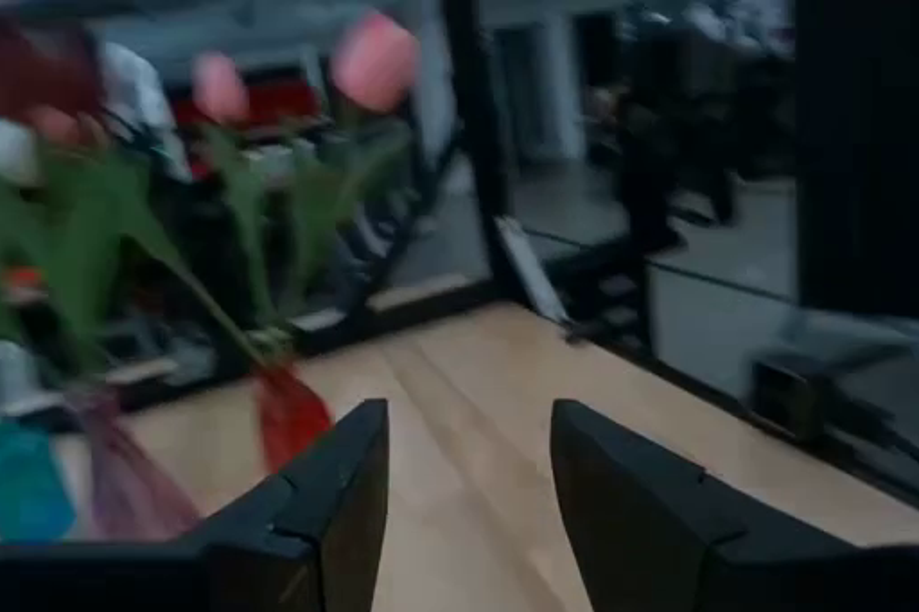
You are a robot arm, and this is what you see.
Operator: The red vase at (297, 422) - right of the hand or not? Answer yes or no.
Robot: no
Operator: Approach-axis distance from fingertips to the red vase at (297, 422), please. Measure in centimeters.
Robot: about 26.5 centimeters
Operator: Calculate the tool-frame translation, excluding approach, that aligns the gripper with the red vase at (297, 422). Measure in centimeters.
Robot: left 10.2 centimeters and down 14.7 centimeters
